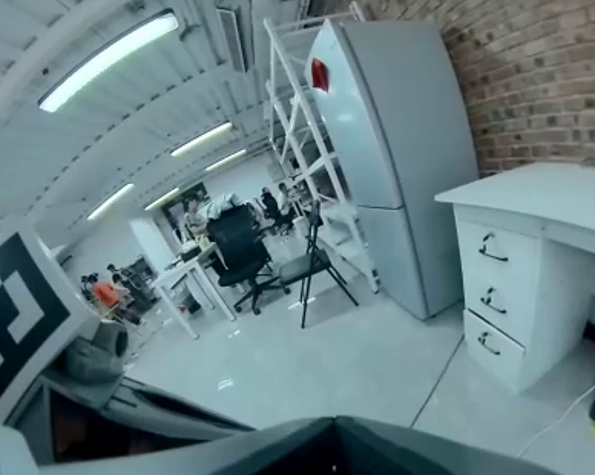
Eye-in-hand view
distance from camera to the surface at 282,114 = 234cm
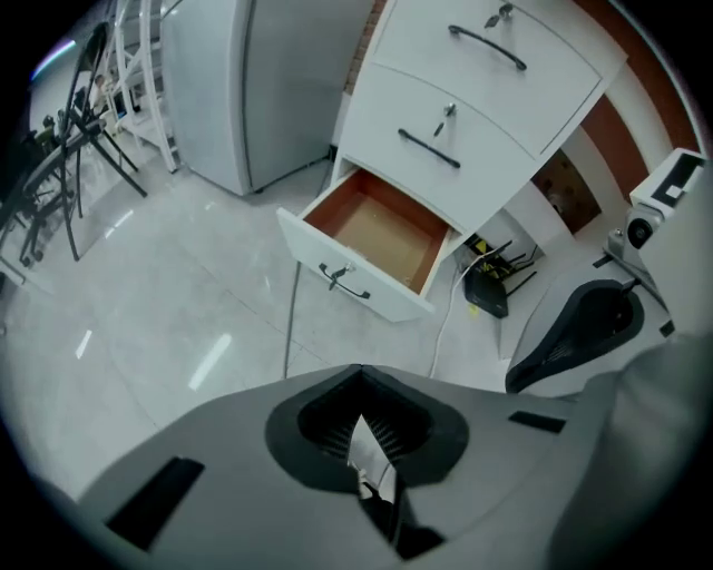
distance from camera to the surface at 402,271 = 43cm
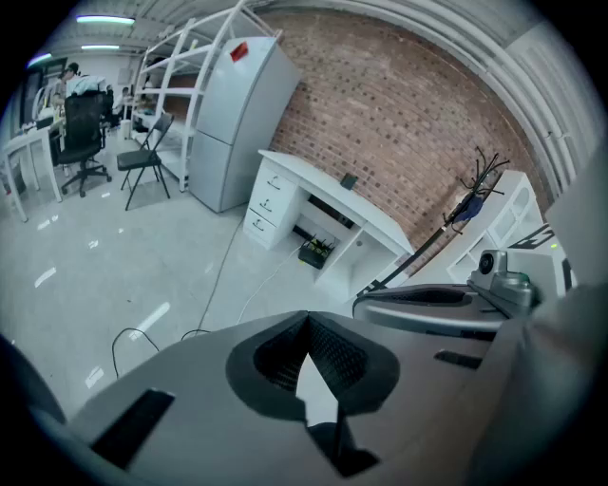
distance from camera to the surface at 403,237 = 95cm
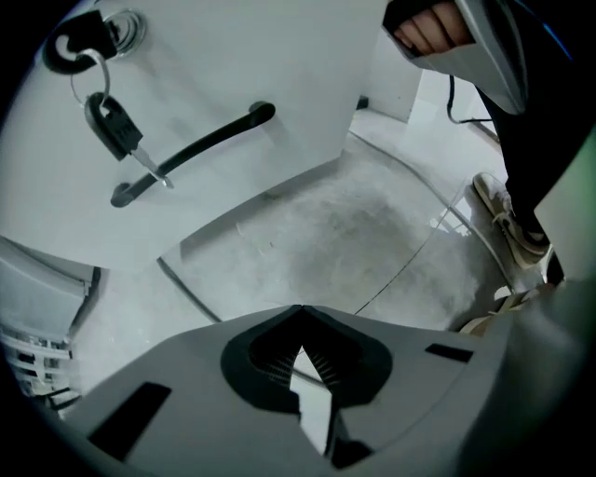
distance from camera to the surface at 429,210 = 19cm
